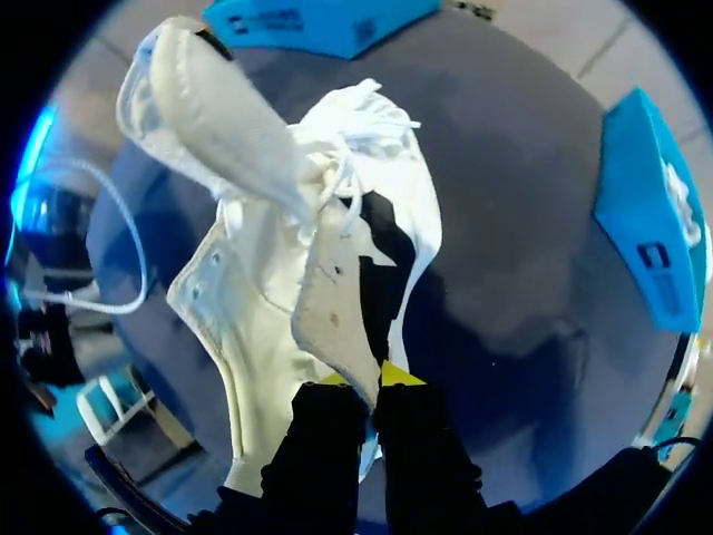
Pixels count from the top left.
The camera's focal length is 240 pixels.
**Measure how far the surface at (549, 357) and the surface at (440, 91) are from each other. [centimeters] Reply in plain English.**
About 35.9 cm.

**What's the camera depth reading for the surface at (460, 240), in centimeters? Reply in plain English.**
22.3 cm.

**Check whether the distance from the camera to the surface at (458, 318) is below 50 cm.**
Yes.

**How much distance separates the camera from the surface at (440, 91), in centimeters? Reply in plain English.**
The camera is 22.5 cm from the surface at (440, 91).

